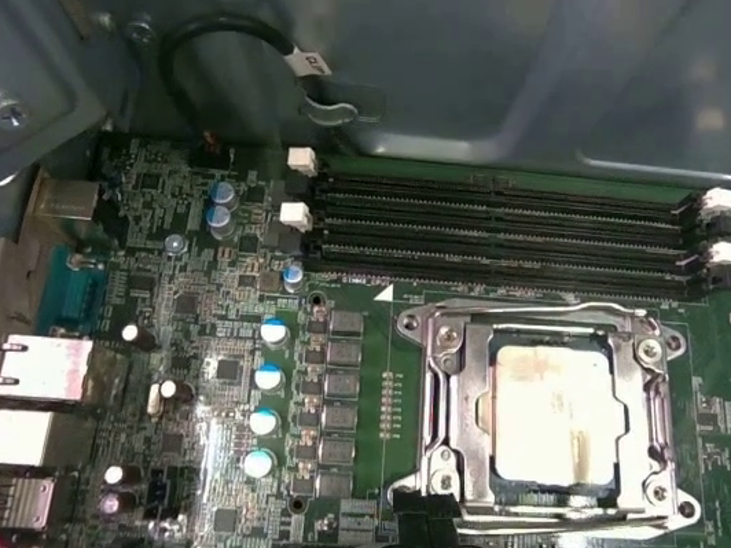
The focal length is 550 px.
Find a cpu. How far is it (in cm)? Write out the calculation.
Position in the image: (558, 414)
Edge pixels: (478, 410), (624, 421)
Apparent size = sqrt((624 - 478)^2 + (421 - 410)^2) = 146 px
True size ≈ 4.9 cm
Distance from the camera = focal length * true size / apparent size = 550 * 4.9 / 146 = 18.5 cm
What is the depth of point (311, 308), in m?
0.187
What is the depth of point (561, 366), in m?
0.180
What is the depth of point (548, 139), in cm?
19.2
